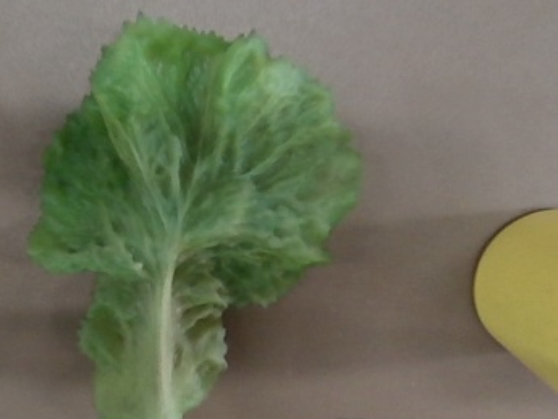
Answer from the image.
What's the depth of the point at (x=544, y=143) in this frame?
269 millimetres
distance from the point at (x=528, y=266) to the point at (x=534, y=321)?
23 millimetres
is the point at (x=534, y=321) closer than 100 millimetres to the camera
no
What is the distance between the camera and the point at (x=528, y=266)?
248 millimetres
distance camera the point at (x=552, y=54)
261 millimetres
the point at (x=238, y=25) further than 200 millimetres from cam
yes
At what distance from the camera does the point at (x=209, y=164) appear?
234 millimetres
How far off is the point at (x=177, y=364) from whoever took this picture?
248 millimetres
